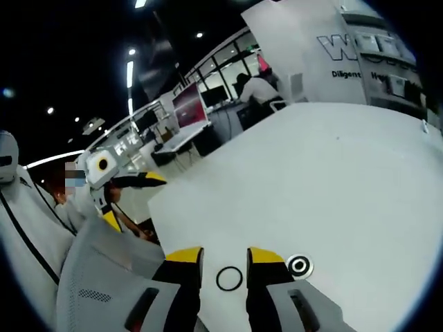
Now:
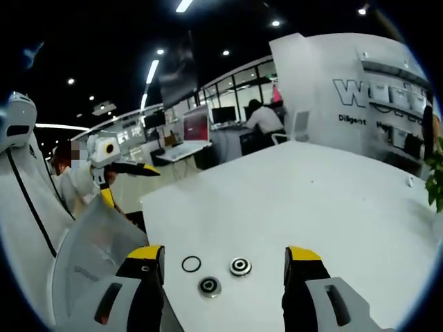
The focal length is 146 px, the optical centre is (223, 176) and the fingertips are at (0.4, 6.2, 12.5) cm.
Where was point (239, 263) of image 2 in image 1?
[297, 264]
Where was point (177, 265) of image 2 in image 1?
[211, 283]
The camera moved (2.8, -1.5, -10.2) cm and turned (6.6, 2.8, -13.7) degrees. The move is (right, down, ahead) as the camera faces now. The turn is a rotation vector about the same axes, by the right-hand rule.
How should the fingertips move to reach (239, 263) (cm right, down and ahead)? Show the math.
Same point in image 1: (297, 264)
Lens distortion: too large to triangulate
Depth by eye ≈ 24.2 cm
Right of the camera ≈ 3.0 cm
Down from the camera ≈ 16.6 cm
Offset = (right, down, depth) - fingertips = (3.0, 16.6, 24.2) - (0.4, 6.2, 12.5) = (2.6, 10.4, 11.7) cm
Would the fingertips close on that exact spot? no
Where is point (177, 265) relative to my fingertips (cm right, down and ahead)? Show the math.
Same point in image 1: (211, 283)
Lens distortion: large, but it mostly cancels out here
With the camera's turn undone = (211, 283) rotated by (-6.6, -2.8, 13.7) degrees = (172, 305)
Disparity in y = 305 - 265 = 40 px
Pixels from centre = 305 - 176 = 129 px
Depth = (focal length × move down - pixels from centre × move ahead) / disparity = (146 × (-1.5) - 129 × (-10.2)) / 40 = (-219 - (-1315.8)) / 40 = 1096.8 / 40 = 27.4 cm
Right of the camera ≈ -10.3 cm
Down from the camera ≈ 20.1 cm
Offset = (right, down, depth) - fingertips = (-10.3, 20.1, 27.4) - (0.4, 6.2, 12.5) = (-10.7, 13.9, 14.9) cm
Would the fingertips close on that exact spot? no
